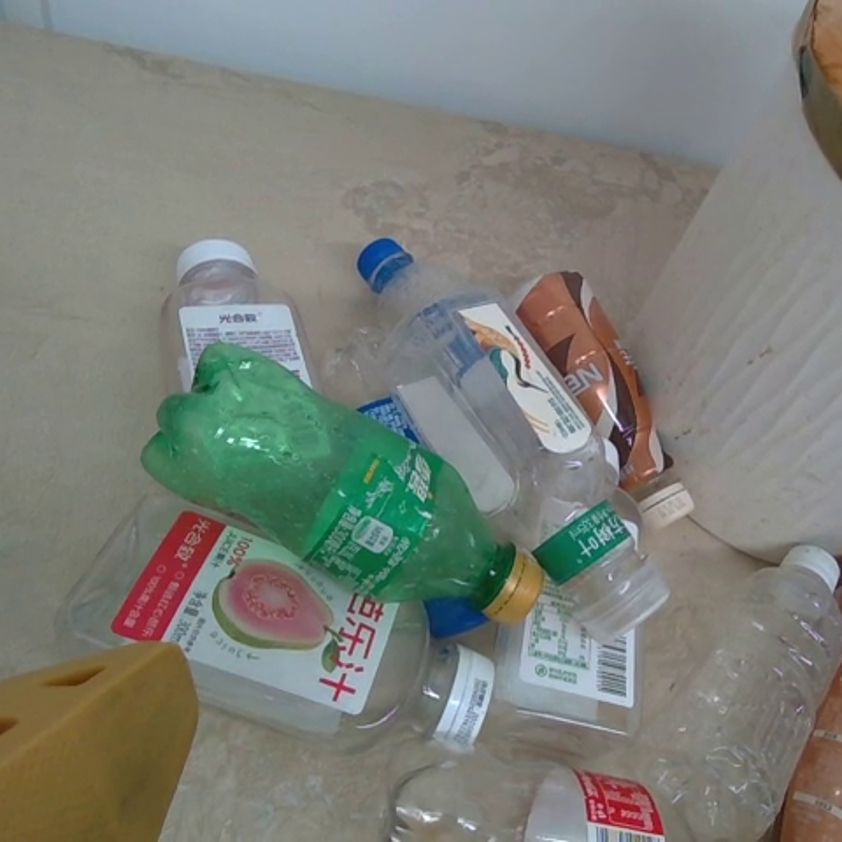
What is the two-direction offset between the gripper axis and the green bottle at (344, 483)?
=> 6.5 centimetres left / 5.6 centimetres down
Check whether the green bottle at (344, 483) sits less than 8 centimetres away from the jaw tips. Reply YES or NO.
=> NO
